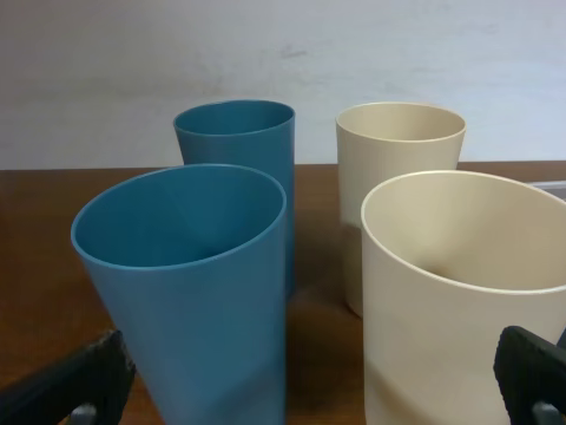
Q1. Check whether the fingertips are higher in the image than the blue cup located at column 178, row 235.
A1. No.

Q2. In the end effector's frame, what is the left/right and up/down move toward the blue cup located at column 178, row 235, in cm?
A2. Move the gripper 7.5cm left and 3.0cm down.

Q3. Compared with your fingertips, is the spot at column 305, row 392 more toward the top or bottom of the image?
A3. The spot at column 305, row 392 is nearer the bottom of the image than the fingertips.

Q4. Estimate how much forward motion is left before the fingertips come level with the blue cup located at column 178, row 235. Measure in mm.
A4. 111mm along the approach axis.

